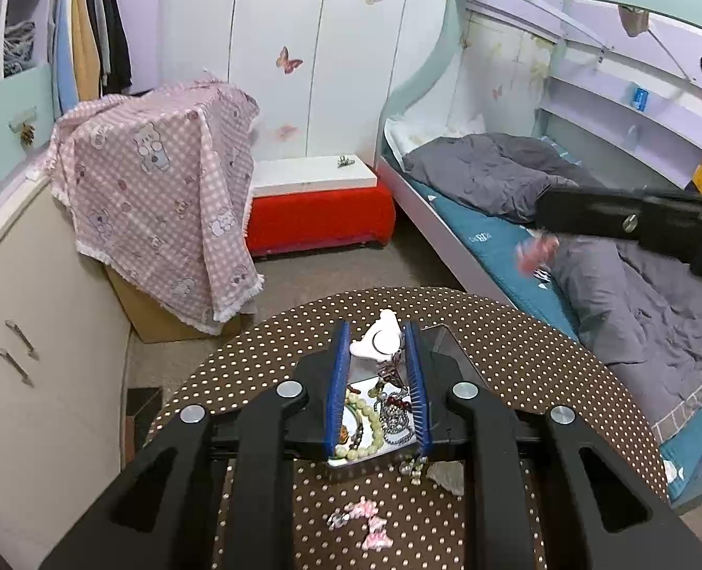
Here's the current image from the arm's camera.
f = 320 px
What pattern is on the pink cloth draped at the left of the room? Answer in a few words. Pink and white checks with cartoon animals
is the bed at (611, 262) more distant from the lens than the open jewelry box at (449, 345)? yes
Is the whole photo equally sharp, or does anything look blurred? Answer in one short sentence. Most of the room is fairly clear, but the dark arm at the right and the small pink thing near it are blurred.
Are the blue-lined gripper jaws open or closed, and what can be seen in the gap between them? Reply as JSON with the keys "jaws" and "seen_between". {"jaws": "open", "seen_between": "a box of jewellery and a white ornament"}
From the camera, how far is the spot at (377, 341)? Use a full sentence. From the viewpoint of this photo, the spot at (377, 341) is 119 millimeters away.
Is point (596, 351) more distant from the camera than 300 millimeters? yes
